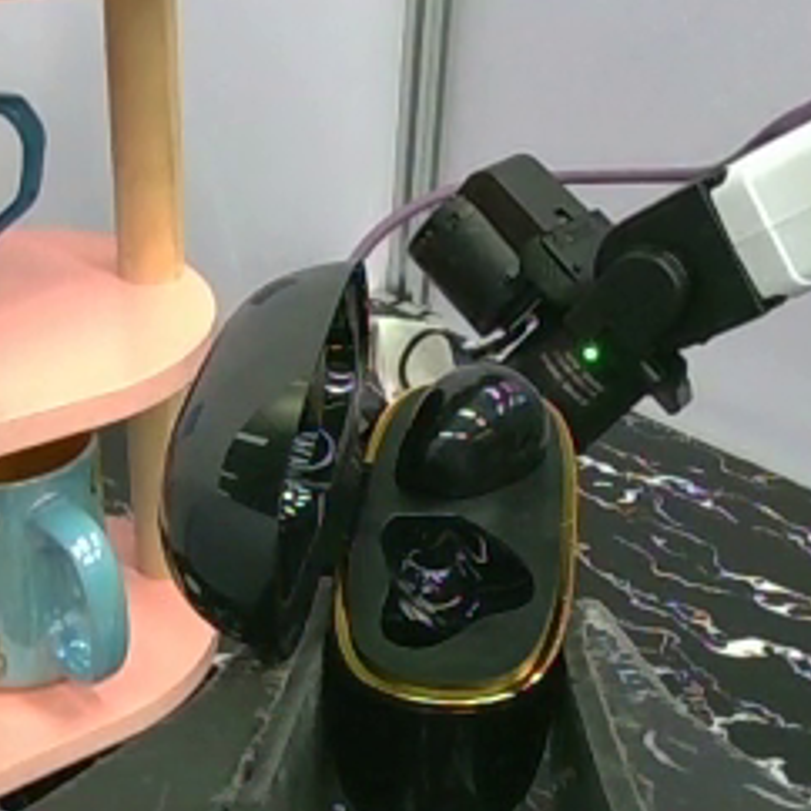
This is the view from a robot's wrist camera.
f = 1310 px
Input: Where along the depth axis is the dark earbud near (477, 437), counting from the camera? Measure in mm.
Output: ~137 mm
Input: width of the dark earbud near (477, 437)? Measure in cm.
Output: ~1.5 cm
